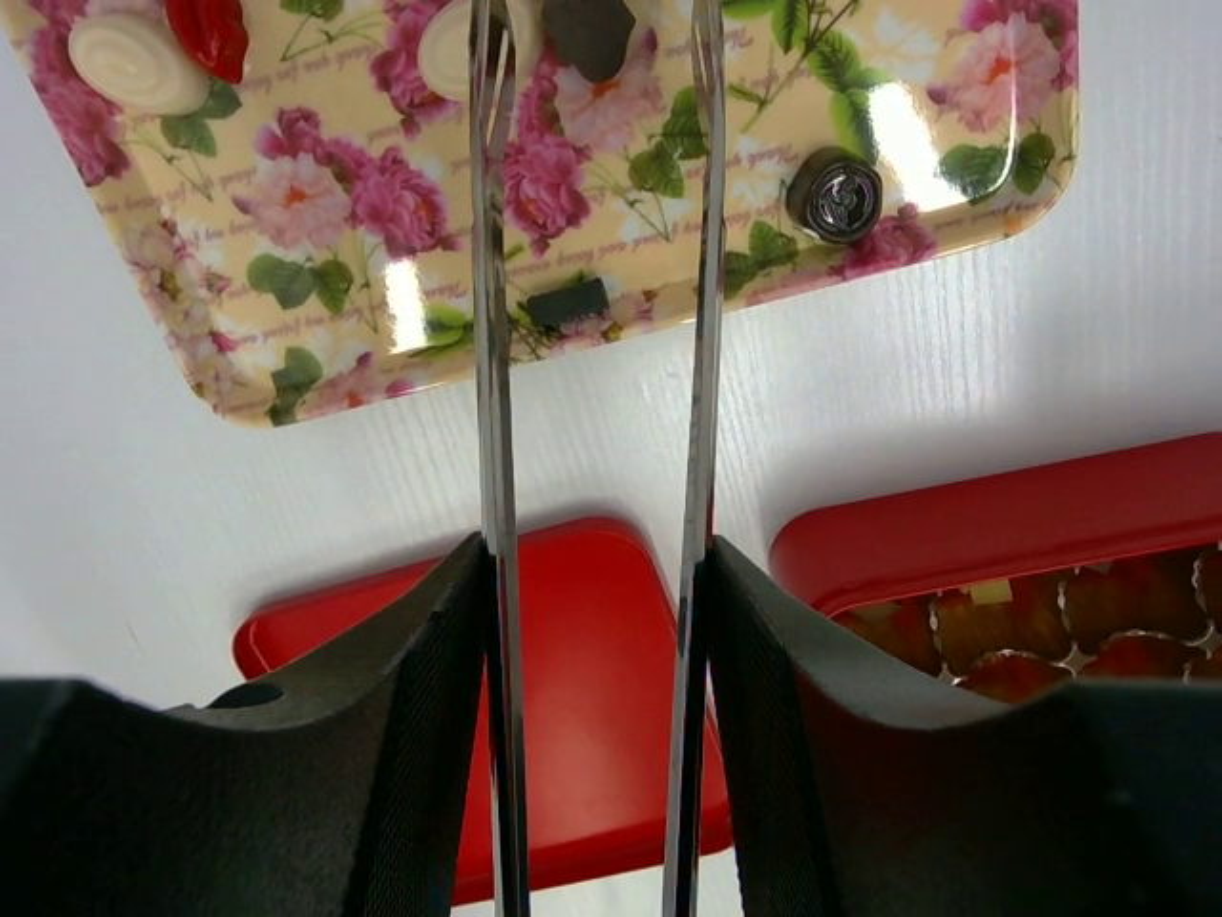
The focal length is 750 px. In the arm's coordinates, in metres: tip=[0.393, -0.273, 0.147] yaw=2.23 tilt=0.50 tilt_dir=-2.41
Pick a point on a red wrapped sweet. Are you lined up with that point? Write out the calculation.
Red wrapped sweet: at (207, 29)
Going straight down, the gripper lands at: (613, 381)
Offset right in the image ≈ -0.118 m
Offset up in the image ≈ 0.109 m
Image right, in the arm's axes = (cos(yaw), sin(yaw)) = (cos(2.23), sin(2.23)) = (-0.612, 0.790)
Image up, in the arm's axes = (-sin(yaw), cos(yaw)) = (-0.790, -0.612)
Move = offset right × image right + offset up × image up = -0.118 × (-0.612, 0.790) + 0.109 × (-0.790, -0.612) = (-0.014, -0.160) m
Goal = tip + move = (0.393, -0.273) + (-0.014, -0.160) = (0.379, -0.433) m
Distance to move = √((-0.014)² + (-0.160)²) = 0.161 m
Lined up (within 0.02 m)? 0.161 ≥ 0.02, so no
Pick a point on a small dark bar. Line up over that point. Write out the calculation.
Small dark bar: at (566, 300)
Going straight down, the gripper lands at: (613, 381)
Offset right in the image ≈ -0.015 m
Offset up in the image ≈ 0.031 m
Image right, in the arm's axes = (cos(yaw), sin(yaw)) = (cos(2.23), sin(2.23)) = (-0.612, 0.790)
Image up, in the arm's axes = (-sin(yaw), cos(yaw)) = (-0.790, -0.612)
Move = offset right × image right + offset up × image up = -0.015 × (-0.612, 0.790) + 0.031 × (-0.790, -0.612) = (-0.015, -0.031) m
Goal = tip + move = (0.393, -0.273) + (-0.015, -0.031) = (0.378, -0.304) m
Distance to move = √((-0.015)² + (-0.031)²) = 0.034 m
Lined up before moving (within 0.02 m)? 0.034 ≥ 0.02, so no
